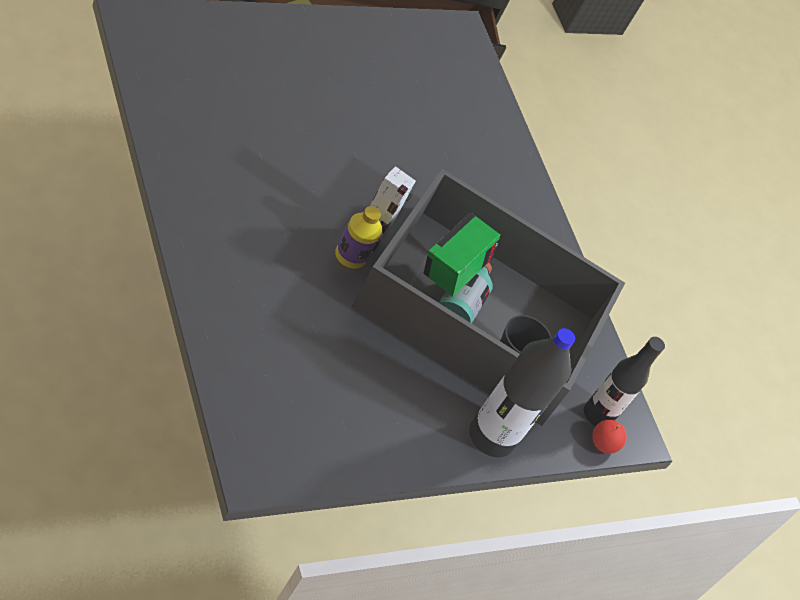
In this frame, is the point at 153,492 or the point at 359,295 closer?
the point at 359,295

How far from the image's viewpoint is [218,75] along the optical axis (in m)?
2.893

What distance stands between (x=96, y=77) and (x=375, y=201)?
136.5 cm

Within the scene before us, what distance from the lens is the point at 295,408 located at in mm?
2500

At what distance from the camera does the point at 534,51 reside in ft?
14.471

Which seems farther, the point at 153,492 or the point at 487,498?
the point at 487,498

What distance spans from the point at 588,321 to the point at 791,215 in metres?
1.744

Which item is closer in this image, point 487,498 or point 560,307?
point 560,307

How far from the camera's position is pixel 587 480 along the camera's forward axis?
3.543m

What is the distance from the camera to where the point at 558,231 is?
2.958 meters

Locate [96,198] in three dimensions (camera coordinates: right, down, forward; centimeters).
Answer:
(-71.9, -24.0, 354.1)

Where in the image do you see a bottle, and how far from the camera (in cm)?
(359,238), 265.7 cm

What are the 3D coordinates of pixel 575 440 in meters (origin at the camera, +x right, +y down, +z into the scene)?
(0.313, 0.250, 2.662)

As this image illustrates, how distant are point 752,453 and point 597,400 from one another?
124.8cm

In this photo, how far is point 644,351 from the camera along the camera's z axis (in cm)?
255.4

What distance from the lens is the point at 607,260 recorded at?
4.001 meters

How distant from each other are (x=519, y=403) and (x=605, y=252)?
162.8 cm

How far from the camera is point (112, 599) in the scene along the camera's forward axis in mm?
2968
